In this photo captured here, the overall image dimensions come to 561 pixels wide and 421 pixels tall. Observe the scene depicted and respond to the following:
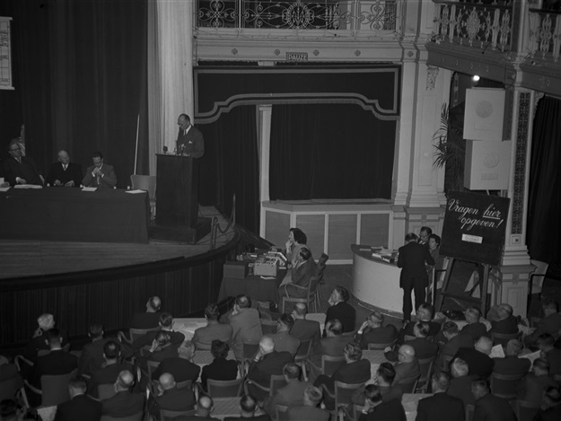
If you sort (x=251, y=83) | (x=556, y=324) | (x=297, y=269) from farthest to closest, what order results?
(x=251, y=83) → (x=297, y=269) → (x=556, y=324)

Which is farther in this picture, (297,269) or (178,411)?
(297,269)

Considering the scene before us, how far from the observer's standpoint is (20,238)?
12.2 meters

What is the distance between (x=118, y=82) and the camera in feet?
49.3

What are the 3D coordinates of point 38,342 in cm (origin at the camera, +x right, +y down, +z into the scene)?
(-245, 134, 910)

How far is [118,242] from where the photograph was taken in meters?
12.3

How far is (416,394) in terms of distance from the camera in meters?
8.07

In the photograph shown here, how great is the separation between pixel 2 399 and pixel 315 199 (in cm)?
942

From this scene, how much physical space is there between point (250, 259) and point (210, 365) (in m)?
5.22

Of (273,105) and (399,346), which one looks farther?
(273,105)

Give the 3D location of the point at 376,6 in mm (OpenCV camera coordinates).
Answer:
(1610, -3415, 15040)

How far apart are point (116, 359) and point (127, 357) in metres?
1.17

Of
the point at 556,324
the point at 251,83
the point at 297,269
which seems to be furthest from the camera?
the point at 251,83

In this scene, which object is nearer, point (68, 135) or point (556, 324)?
point (556, 324)

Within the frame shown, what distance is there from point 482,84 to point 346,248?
155 inches

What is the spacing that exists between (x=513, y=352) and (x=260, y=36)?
777 centimetres

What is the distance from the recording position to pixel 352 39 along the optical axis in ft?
49.1

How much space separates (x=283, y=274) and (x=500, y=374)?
15.2 ft

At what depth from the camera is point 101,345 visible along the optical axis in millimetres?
8797

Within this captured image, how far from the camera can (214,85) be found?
1452 centimetres

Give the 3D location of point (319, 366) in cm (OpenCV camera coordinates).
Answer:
(40, 158, 906)

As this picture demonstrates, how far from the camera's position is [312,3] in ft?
48.6

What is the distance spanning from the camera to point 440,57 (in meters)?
14.4
